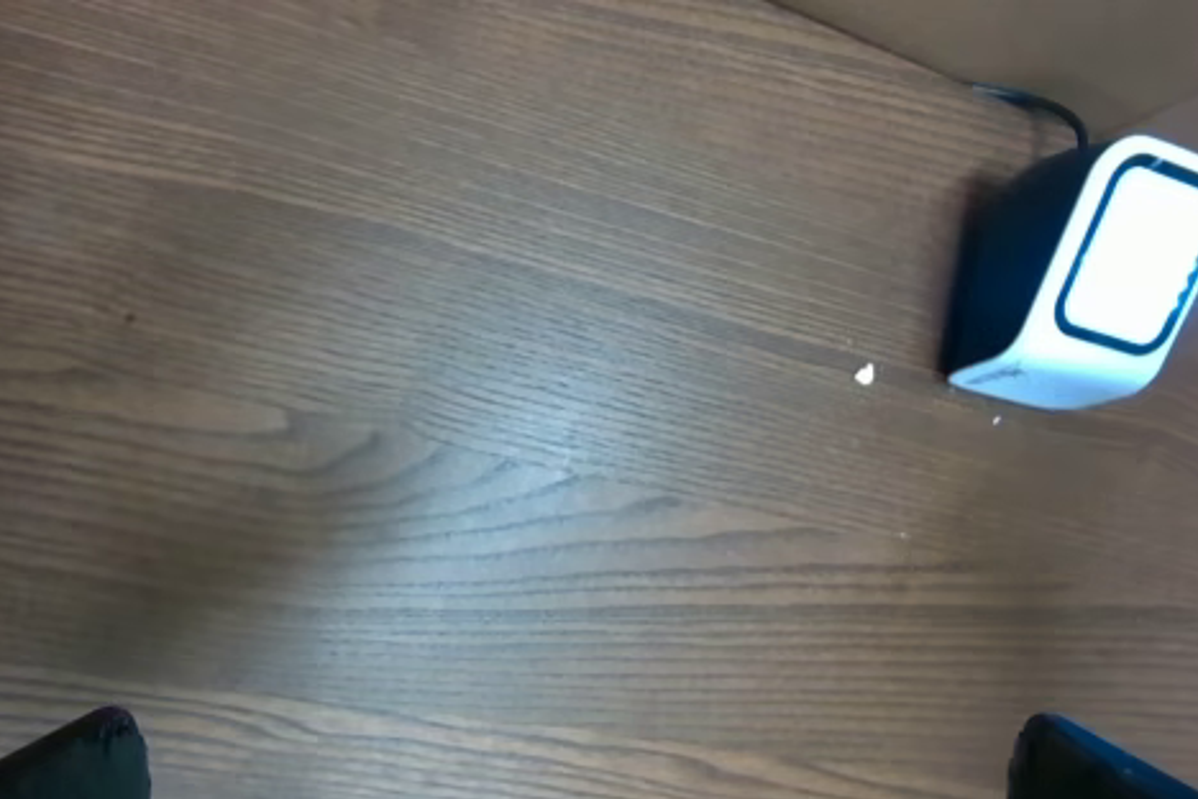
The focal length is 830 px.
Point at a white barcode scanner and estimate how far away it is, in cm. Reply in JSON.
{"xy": [1089, 252], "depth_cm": 38.3}
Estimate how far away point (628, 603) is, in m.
0.40
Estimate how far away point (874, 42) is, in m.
0.43
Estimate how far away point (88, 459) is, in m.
0.34
